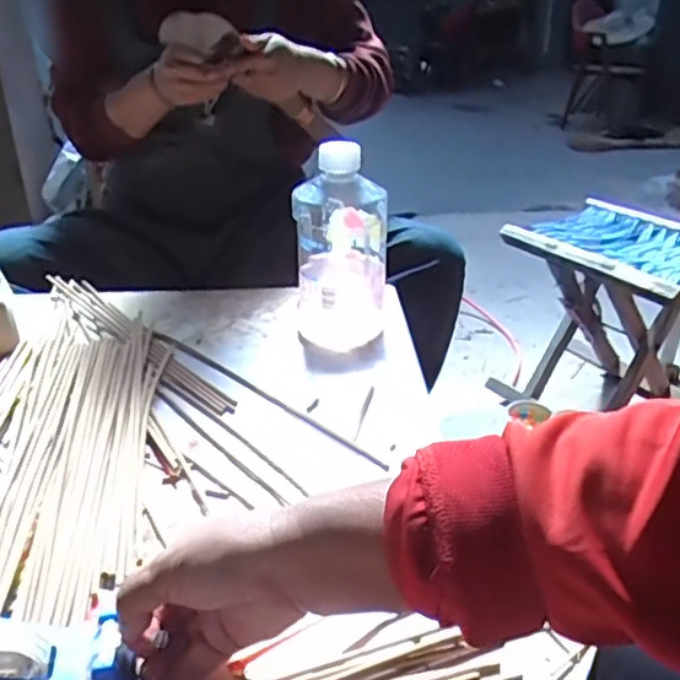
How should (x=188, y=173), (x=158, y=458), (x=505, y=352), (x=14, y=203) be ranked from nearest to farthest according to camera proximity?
1. (x=158, y=458)
2. (x=188, y=173)
3. (x=505, y=352)
4. (x=14, y=203)

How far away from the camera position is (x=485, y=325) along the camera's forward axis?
1.635 metres

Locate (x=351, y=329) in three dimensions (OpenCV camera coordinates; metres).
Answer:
(0.012, -0.011, 0.752)

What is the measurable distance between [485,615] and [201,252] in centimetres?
82.9

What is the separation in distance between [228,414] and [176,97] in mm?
513

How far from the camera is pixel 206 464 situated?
559 millimetres

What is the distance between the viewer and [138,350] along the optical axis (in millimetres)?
719

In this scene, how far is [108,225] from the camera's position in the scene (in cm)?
107.1

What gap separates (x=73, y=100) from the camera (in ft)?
3.354

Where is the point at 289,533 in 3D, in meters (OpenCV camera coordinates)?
(-0.024, 0.092, 0.337)

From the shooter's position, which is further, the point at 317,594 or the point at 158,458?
the point at 158,458

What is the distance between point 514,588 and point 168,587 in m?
0.166

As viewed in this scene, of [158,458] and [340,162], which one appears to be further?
[340,162]

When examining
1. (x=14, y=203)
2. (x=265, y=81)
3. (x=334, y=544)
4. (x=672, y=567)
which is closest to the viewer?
(x=672, y=567)

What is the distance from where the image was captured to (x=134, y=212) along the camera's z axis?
1086 mm

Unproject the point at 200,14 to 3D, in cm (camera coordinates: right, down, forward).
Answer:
(-20.6, -48.1, 104.5)

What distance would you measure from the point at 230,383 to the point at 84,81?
0.588 meters

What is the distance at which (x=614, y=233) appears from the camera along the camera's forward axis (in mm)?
1106

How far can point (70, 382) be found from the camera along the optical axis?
65.3 centimetres

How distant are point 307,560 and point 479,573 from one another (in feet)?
0.270

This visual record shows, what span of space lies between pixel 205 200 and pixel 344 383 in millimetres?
505

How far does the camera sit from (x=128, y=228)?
107.0 centimetres

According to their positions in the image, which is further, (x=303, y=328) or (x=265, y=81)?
(x=265, y=81)
